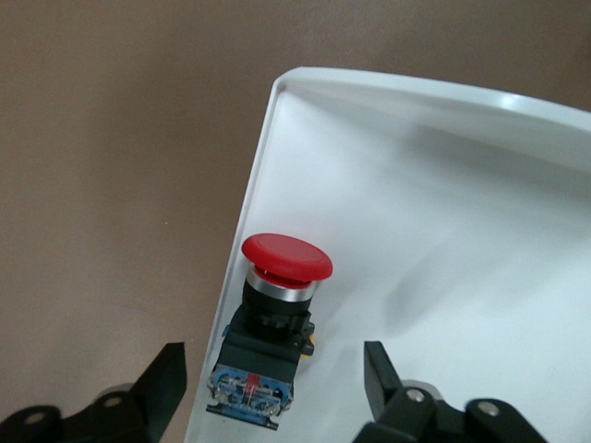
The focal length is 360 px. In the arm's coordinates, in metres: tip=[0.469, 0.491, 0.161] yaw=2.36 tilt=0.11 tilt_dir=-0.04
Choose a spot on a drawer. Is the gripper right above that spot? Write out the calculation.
Drawer: pixel (443, 231)
Going straight down, the gripper lands at: (274, 352)
Offset right in the picture ≈ 0.082 m
Offset up in the picture ≈ 0.051 m
Picture right, in the arm's axes = (cos(yaw), sin(yaw)) = (cos(2.36), sin(2.36)) = (-0.710, 0.704)
Picture up, in the arm's axes = (-sin(yaw), cos(yaw)) = (-0.704, -0.710)
Move = offset right × picture right + offset up × picture up = 0.082 × (-0.710, 0.704) + 0.051 × (-0.704, -0.710) = (-0.094, 0.022) m
Goal = tip + move = (0.469, 0.491) + (-0.094, 0.022) = (0.375, 0.513) m
Distance to move = √((-0.094)² + 0.022²) = 0.097 m
Lined up (within 0.02 m)? 0.097 ≥ 0.02, so no
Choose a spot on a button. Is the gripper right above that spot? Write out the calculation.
Button: pixel (275, 305)
Going straight down, the gripper lands at: (274, 352)
Offset right in the picture ≈ 0.001 m
Offset up in the picture ≈ 0.023 m
Picture right, in the arm's axes = (cos(yaw), sin(yaw)) = (cos(2.36), sin(2.36)) = (-0.710, 0.704)
Picture up, in the arm's axes = (-sin(yaw), cos(yaw)) = (-0.704, -0.710)
Move = offset right × picture right + offset up × picture up = 0.001 × (-0.710, 0.704) + 0.023 × (-0.704, -0.710) = (-0.017, -0.016) m
Goal = tip + move = (0.469, 0.491) + (-0.017, -0.016) = (0.452, 0.475) m
Distance to move = √((-0.017)² + (-0.016)²) = 0.023 m
Lined up (within 0.02 m)? 0.023 ≥ 0.02, so no
